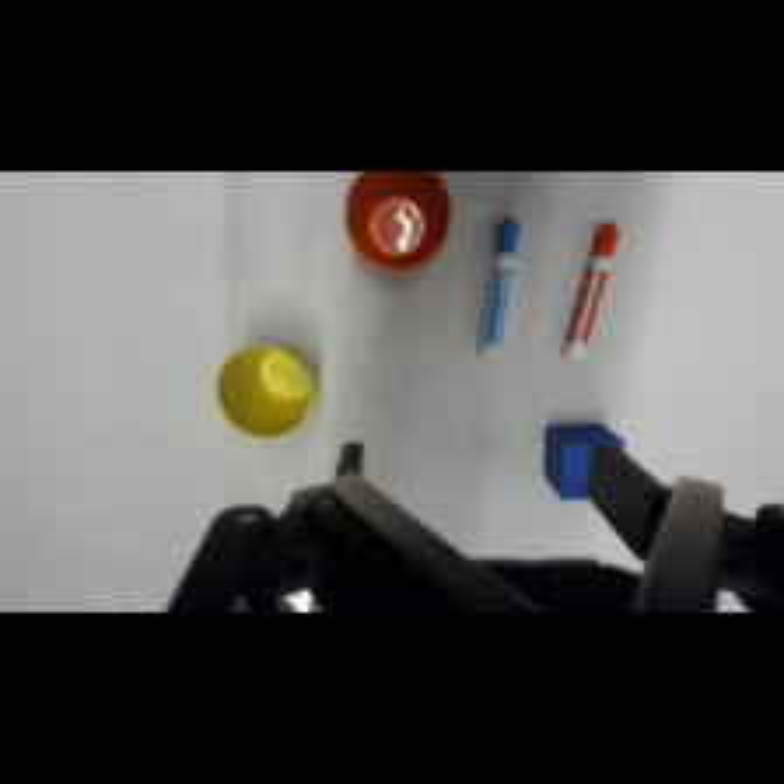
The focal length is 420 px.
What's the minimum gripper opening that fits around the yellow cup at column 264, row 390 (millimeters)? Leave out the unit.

93

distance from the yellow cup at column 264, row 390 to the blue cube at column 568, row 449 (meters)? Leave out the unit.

0.293

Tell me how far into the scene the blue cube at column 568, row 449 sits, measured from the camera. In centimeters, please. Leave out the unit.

38.2

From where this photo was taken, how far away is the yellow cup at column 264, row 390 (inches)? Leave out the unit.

16.5

